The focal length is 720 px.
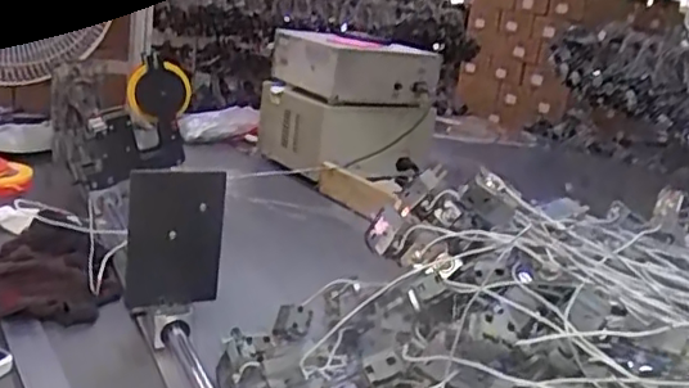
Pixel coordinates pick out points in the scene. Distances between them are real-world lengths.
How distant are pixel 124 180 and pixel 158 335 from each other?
410mm

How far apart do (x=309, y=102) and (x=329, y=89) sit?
0.233 feet

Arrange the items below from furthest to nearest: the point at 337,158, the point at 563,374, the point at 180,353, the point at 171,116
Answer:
the point at 337,158
the point at 171,116
the point at 180,353
the point at 563,374

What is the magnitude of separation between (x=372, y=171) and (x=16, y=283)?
946 millimetres

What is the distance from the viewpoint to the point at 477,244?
26.89 inches

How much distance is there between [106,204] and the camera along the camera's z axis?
1.10 meters

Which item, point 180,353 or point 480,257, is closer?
point 480,257

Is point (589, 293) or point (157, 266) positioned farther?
point (157, 266)

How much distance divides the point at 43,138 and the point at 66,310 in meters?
0.65

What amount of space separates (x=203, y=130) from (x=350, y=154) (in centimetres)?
45.9

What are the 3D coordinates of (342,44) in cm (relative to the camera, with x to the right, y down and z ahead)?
(-0.4, -30.7, 147.2)

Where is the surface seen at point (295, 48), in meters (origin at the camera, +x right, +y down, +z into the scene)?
(-0.107, -0.315, 1.552)

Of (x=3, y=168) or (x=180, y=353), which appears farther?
(x=3, y=168)

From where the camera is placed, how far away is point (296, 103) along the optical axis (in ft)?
5.04

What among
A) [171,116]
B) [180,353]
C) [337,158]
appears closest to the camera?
[180,353]

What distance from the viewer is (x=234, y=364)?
71.6 centimetres

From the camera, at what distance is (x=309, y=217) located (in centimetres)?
123.6

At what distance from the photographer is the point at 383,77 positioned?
147.6cm

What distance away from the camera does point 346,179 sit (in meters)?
1.40

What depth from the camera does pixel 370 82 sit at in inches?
57.42

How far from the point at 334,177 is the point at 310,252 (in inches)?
12.48

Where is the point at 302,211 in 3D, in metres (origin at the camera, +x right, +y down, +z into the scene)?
(-0.073, 0.030, 1.259)

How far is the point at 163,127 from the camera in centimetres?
112.8
